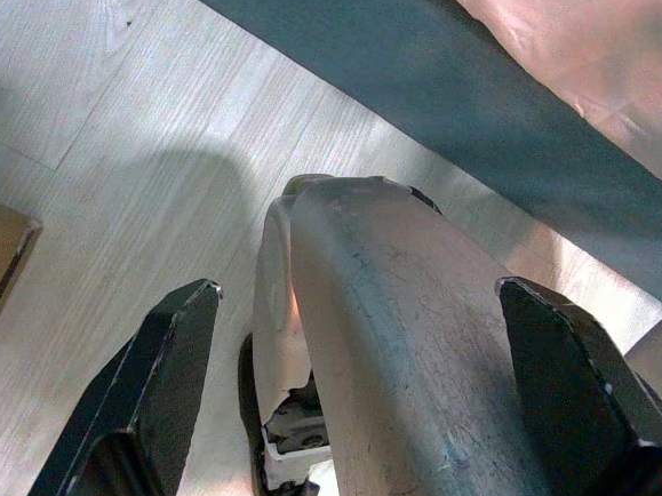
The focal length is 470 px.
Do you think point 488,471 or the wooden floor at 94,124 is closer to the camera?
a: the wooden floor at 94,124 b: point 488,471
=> b
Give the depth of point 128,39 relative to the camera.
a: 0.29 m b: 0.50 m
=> b
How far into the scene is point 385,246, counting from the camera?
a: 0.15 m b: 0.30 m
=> a
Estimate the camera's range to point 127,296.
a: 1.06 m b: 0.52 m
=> b
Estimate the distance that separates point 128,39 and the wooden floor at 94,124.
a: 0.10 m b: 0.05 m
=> a
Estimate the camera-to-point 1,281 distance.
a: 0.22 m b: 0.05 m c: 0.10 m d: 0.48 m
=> d
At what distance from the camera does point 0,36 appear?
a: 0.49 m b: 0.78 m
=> a
